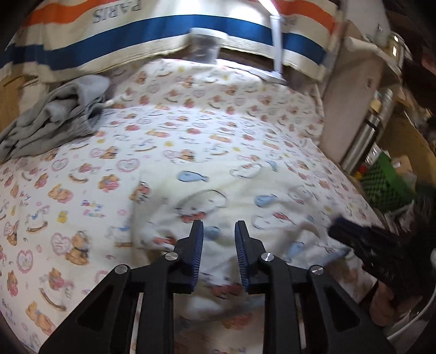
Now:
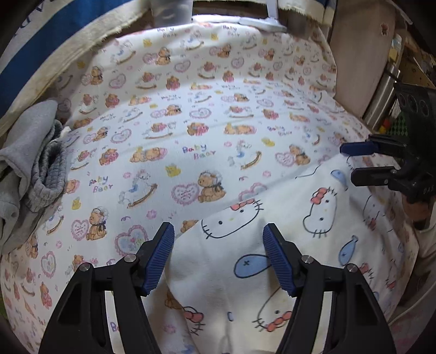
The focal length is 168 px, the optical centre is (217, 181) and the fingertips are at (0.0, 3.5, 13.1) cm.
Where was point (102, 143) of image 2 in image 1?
[129, 121]
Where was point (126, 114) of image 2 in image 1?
[150, 111]
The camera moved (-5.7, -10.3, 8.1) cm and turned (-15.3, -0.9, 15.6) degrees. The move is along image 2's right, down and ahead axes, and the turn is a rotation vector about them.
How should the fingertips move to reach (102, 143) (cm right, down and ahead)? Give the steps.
In image 1: (129, 121)
Lens distortion: large, but it mostly cancels out here
With the camera's turn undone = (129, 121) rotated by (15.3, 0.9, -15.6) degrees = (101, 96)
Disparity in y = 96 − 143 = -47 px
Pixels from centre = 96 − 181 = -85 px
Depth = (focal length × move down − pixels from centre × move ahead) / disparity = (168 × (-10.3) − (-85) × 8.1) / (-47) = (-1730.4 − (-688.5)) / (-47) = -1041.9 / (-47) = 22.2 cm
Right of the camera ≈ -18.9 cm
Down from the camera ≈ -6.1 cm
Offset = (right, down, depth) − fingertips = (-18.9, -6.1, 22.2) − (0.0, 3.5, 13.1) = (-18.9, -9.6, 9.1) cm
Between the fingers? no
